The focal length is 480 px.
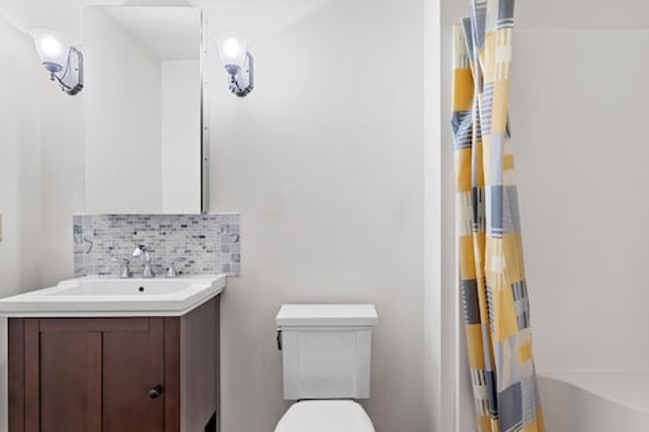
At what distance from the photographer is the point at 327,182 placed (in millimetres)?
2189

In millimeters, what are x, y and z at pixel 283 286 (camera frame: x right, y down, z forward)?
(-185, 316, 2184)

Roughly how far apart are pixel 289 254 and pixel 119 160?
856 millimetres

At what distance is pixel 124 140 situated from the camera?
217 centimetres

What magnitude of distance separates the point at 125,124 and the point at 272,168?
664 millimetres

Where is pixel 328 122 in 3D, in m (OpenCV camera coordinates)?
(0.02, -0.42, 2.19)

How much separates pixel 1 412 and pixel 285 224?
1365 millimetres

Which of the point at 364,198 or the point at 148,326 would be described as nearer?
the point at 148,326

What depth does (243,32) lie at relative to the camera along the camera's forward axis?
7.26 feet

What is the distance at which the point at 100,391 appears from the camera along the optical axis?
1.65 meters

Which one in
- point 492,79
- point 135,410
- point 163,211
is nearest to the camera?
point 492,79

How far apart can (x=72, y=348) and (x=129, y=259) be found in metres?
0.60

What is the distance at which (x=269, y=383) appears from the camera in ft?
7.18

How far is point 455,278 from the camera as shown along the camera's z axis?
1763 mm

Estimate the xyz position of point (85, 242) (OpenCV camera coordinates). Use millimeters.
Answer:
(-1068, 118, 2212)

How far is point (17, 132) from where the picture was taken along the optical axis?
2.09 metres

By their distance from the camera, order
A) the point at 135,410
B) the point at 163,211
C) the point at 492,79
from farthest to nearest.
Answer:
1. the point at 163,211
2. the point at 135,410
3. the point at 492,79

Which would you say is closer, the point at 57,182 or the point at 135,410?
the point at 135,410

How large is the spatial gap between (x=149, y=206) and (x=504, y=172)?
1.52m

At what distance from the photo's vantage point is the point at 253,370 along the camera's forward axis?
2.19 meters

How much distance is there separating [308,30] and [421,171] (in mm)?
813

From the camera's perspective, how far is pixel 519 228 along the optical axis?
4.48 ft

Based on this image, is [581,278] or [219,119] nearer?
[581,278]
